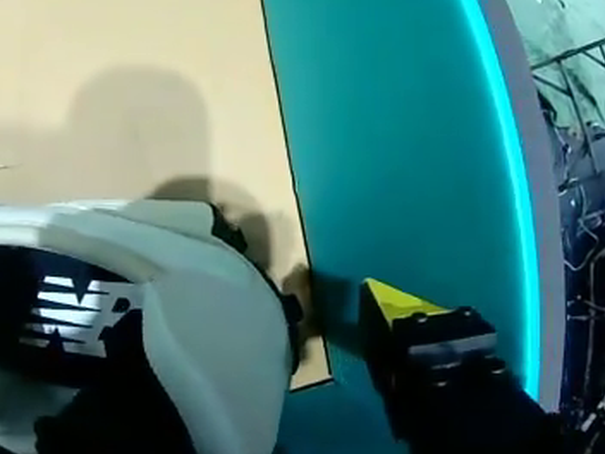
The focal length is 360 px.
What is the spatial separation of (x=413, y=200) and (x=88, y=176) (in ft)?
0.483

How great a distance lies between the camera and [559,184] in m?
1.488

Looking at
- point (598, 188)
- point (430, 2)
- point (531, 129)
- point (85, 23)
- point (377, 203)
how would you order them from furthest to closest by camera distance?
point (598, 188) > point (531, 129) > point (85, 23) > point (377, 203) > point (430, 2)

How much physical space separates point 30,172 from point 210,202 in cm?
9.7

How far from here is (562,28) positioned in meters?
1.613

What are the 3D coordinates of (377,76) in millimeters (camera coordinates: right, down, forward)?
(24, -46, 105)

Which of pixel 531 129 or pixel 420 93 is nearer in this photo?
pixel 420 93

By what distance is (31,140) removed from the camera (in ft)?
0.470

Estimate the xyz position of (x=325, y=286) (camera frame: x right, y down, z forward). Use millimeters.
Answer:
(11, 30, 182)

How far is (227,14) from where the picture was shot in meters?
0.178

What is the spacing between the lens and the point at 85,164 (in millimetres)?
155

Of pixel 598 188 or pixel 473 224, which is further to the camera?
pixel 598 188

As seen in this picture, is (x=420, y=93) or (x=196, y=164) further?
(x=196, y=164)

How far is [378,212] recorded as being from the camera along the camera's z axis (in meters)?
0.124

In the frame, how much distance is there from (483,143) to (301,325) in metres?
0.148

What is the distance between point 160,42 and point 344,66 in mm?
109

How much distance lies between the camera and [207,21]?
174mm

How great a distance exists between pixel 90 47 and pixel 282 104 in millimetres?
111

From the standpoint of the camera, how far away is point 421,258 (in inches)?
4.18

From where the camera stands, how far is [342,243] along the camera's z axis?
15.5 cm

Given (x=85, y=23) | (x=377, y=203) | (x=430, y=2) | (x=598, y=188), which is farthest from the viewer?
(x=598, y=188)

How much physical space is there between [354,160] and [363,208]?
0.018 meters

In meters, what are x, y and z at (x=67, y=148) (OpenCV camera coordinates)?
(-0.117, -0.033, 0.151)
